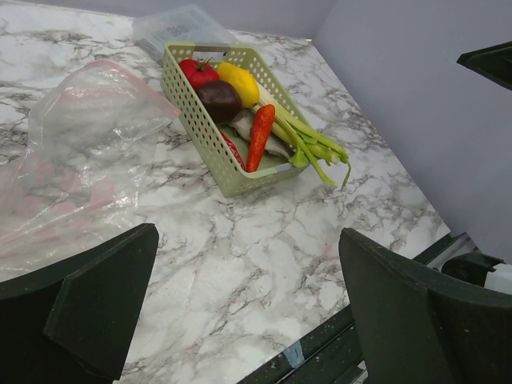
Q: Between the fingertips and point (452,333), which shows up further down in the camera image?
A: Point (452,333)
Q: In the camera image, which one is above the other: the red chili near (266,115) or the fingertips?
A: The red chili near (266,115)
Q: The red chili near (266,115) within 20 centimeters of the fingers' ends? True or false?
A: False
